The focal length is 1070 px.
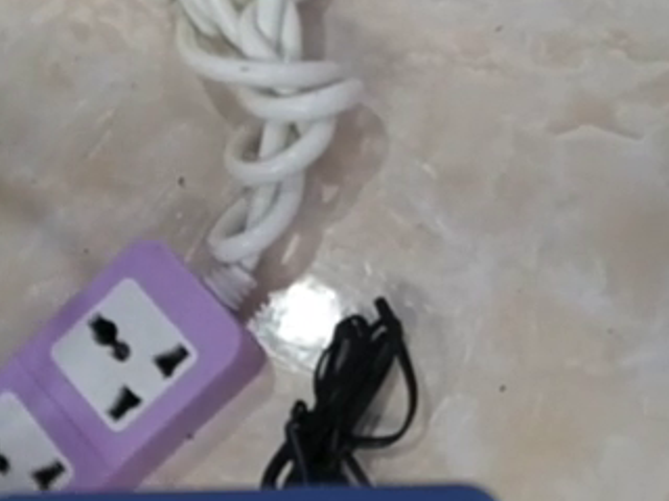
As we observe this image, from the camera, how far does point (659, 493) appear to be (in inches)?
11.92

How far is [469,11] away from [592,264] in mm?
94

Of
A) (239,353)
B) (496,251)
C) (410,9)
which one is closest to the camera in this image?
(239,353)

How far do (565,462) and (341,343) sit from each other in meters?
0.075

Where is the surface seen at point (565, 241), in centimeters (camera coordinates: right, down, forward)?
(7.1, -0.3, 32.6)

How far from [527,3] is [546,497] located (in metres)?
0.159

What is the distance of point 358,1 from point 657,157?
4.37 inches

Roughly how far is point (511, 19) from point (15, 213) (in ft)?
0.584

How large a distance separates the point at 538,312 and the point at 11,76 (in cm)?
20.0

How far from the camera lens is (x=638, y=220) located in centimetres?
32.5

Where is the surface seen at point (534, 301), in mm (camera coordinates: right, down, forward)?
(61, 15, 323)

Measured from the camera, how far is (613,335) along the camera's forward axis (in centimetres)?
31.7

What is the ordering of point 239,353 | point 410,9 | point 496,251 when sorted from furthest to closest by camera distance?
point 410,9, point 496,251, point 239,353

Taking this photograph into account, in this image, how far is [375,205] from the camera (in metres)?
0.337

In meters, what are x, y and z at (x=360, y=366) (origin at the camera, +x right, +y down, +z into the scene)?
(0.008, 0.034, 0.309)

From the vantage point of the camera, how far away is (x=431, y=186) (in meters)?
0.336

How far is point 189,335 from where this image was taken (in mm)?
302

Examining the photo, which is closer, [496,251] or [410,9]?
[496,251]

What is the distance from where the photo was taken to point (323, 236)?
33.7 cm

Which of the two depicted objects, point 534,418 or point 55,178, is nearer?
point 534,418

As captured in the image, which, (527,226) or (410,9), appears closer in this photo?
(527,226)

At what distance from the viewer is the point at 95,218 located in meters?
0.349

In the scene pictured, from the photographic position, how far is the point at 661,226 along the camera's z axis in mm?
324
